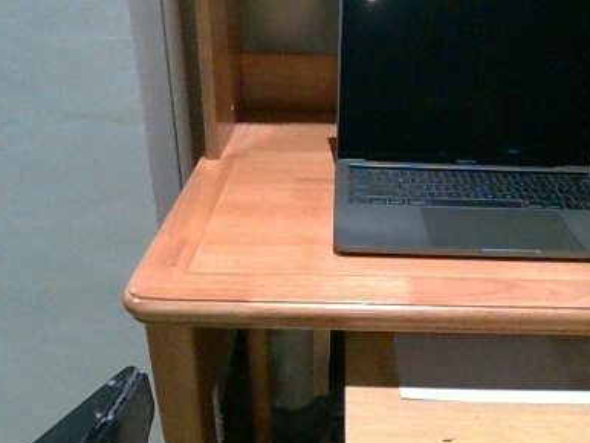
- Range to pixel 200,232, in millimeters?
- I'd say 507 millimeters.
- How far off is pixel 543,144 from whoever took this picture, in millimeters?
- 646 millimeters or so.
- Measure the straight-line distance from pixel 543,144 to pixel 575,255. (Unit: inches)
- Close to 8.9 inches.
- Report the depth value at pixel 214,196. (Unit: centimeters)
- 57.3 centimeters from the camera.
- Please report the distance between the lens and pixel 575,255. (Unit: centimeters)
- Around 45.5 centimeters.
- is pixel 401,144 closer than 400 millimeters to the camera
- No
